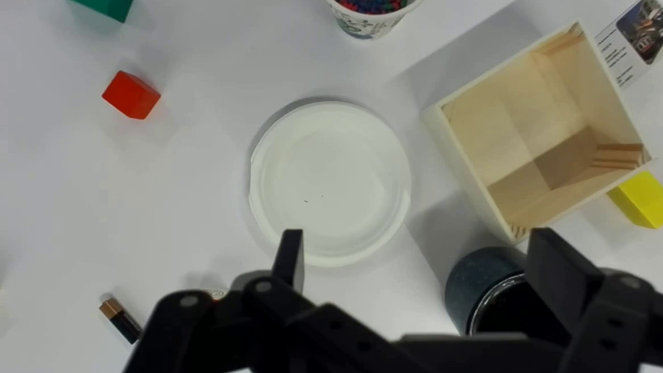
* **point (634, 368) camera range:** 3 inches
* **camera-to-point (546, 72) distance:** 15 inches
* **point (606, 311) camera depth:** 4 inches
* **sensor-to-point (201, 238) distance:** 16 inches
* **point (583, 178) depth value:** 15 inches
